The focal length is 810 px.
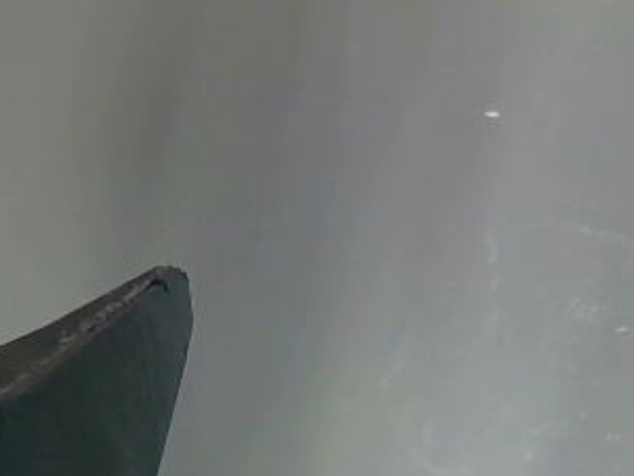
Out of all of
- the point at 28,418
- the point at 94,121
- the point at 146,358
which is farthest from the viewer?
the point at 94,121

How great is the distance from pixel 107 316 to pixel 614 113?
0.31 metres

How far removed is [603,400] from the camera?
0.38 m

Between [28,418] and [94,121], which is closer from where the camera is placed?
[28,418]

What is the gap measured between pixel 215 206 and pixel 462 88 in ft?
0.40

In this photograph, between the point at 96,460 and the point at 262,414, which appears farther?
the point at 262,414

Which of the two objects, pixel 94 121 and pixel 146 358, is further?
pixel 94 121

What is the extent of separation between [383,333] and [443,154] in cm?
8.5

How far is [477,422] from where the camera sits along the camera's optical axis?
1.228 feet

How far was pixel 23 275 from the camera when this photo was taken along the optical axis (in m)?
0.36

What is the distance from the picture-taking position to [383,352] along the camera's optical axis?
369 mm

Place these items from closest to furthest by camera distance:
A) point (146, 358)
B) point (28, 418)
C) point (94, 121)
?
point (28, 418), point (146, 358), point (94, 121)

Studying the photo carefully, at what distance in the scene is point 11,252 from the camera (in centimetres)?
35.6

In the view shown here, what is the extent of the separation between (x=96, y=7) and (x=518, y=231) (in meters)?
0.21

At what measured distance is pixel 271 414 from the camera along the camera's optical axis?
1.208 feet

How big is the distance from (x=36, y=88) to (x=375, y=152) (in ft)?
0.48

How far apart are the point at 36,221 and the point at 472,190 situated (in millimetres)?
188

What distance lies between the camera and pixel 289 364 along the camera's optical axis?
367 millimetres

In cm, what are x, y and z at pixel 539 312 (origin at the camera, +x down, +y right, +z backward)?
(3.5, 10.4, -37.2)

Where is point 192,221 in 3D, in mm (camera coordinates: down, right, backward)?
(-8, -53, -359)

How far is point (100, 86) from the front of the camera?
1.156 feet

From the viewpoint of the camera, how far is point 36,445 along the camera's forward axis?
9.9 centimetres

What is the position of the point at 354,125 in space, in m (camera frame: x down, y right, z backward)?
(-0.050, 0.017, -0.360)
